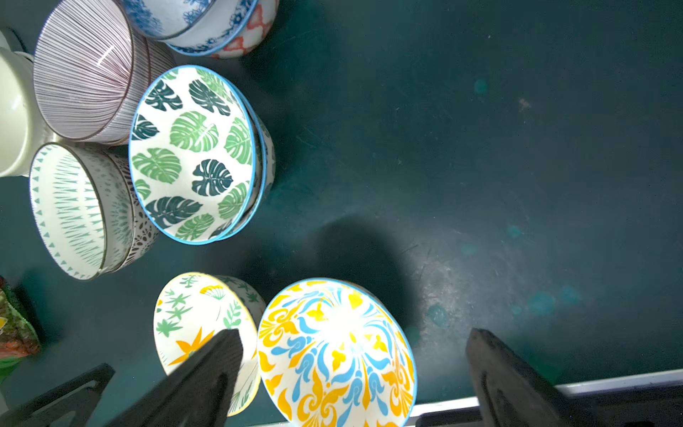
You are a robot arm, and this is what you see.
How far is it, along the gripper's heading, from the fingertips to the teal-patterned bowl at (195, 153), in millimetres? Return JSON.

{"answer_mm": 164}

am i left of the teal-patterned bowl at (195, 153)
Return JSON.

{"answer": false}

